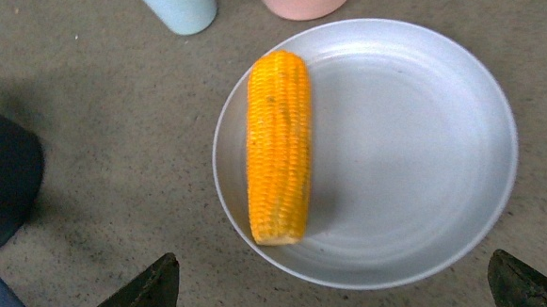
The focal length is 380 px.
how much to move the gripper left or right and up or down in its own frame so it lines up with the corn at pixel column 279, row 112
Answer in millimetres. 25 mm to the left, 27 mm down
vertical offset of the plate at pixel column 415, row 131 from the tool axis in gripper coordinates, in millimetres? 48 mm down
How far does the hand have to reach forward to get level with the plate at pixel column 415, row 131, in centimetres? 20.2 cm
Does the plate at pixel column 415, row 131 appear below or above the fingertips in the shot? above
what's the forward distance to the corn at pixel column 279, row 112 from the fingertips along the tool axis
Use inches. 7.4 in
